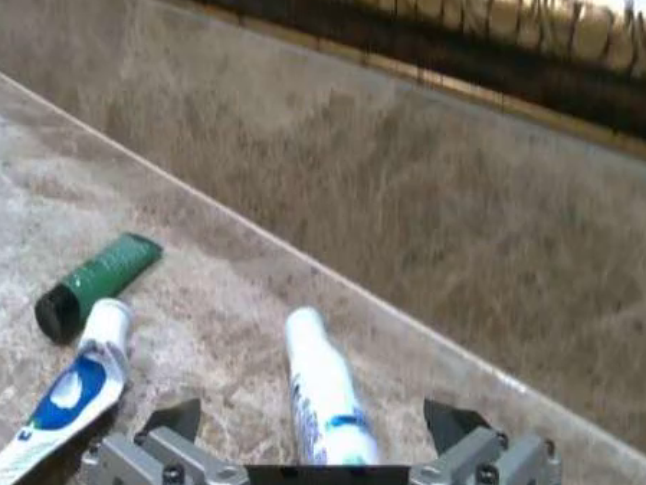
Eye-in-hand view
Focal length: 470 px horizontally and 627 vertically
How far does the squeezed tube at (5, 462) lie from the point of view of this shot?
0.225 metres
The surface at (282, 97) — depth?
0.351 metres
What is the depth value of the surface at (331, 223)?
0.359 metres
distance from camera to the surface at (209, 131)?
0.407 metres
